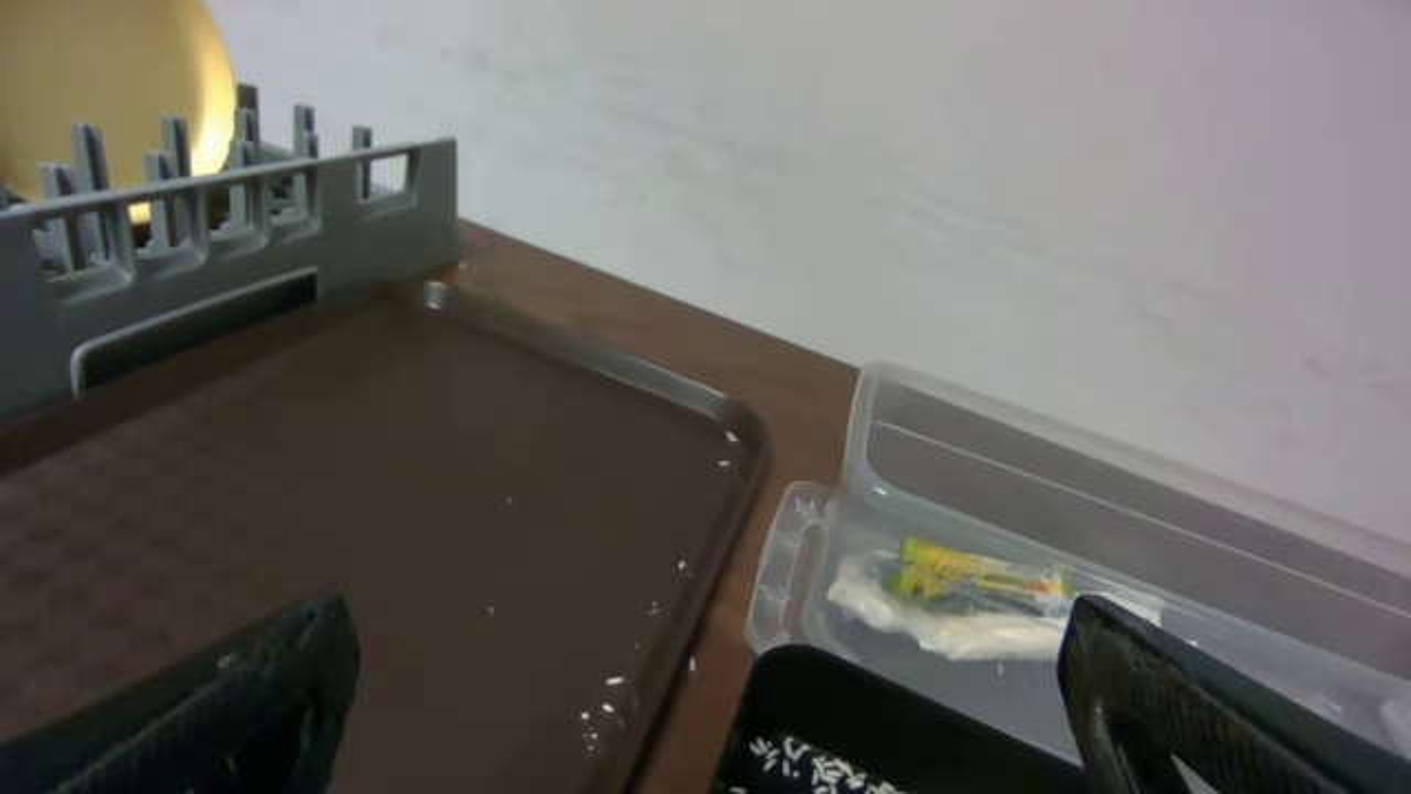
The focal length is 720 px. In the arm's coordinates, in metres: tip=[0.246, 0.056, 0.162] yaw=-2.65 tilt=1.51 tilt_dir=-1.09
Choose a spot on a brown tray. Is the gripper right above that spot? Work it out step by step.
Brown tray: pixel (400, 451)
Where the gripper would land: below the picture
Error right in the picture: about -0.127 m
Error up in the picture: about 0.244 m
Picture right, in the arm's axes = (cos(yaw), sin(yaw)) = (cos(-2.65), sin(-2.65)) = (-0.882, -0.472)
Picture up, in the arm's axes = (-sin(yaw), cos(yaw)) = (0.472, -0.882)
Move = error right * picture right + error up * picture up = -0.127 * (-0.882, -0.472) + 0.244 * (0.472, -0.882) = (0.227, -0.155) m
New position = tip + move = (0.246, 0.056) + (0.227, -0.155) = (0.473, -0.099) m
Length of the move = sqrt(0.227^2 + (-0.155)^2) = 0.275 m
Lined up (within 0.02 m)? 0.275 >= 0.02, so no
